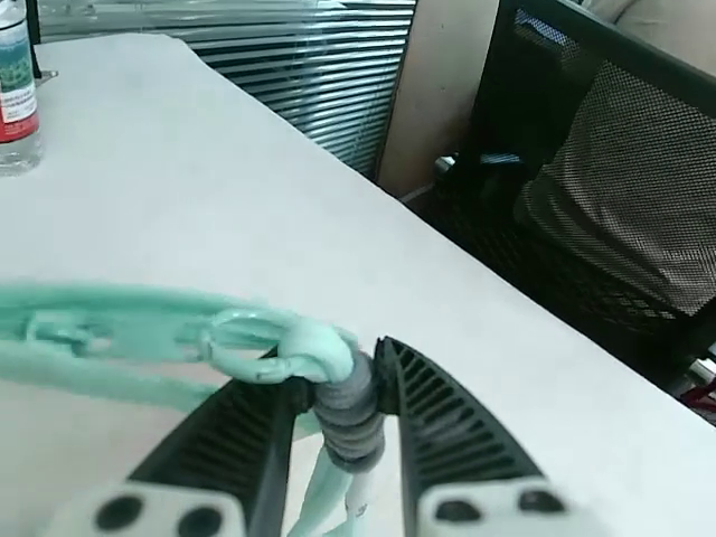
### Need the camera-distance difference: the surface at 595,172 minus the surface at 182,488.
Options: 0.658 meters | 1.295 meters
0.658 meters

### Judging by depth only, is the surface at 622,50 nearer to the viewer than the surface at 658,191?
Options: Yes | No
Yes

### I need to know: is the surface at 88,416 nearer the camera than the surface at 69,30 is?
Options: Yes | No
Yes

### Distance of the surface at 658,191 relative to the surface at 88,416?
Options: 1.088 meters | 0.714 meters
0.714 meters

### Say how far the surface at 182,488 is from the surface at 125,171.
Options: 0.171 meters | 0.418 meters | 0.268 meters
0.418 meters

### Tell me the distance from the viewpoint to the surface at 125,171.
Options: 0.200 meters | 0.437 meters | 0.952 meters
0.437 meters

